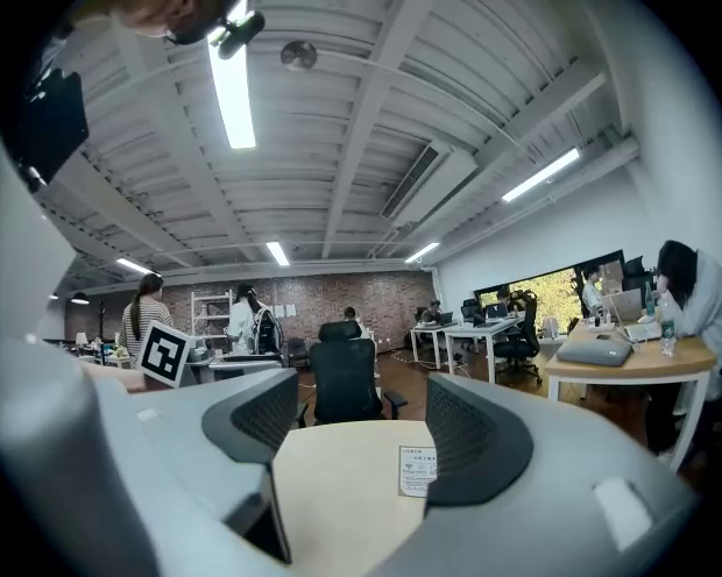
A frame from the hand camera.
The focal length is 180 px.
Point (x=510, y=193) lies at roughly 1.7 m from the camera.
Of point (x=276, y=314) and point (x=303, y=234), the one sitting further away is point (x=276, y=314).
The Euclidean distance from point (x=508, y=329) to point (x=446, y=247) measures 2.5 m.
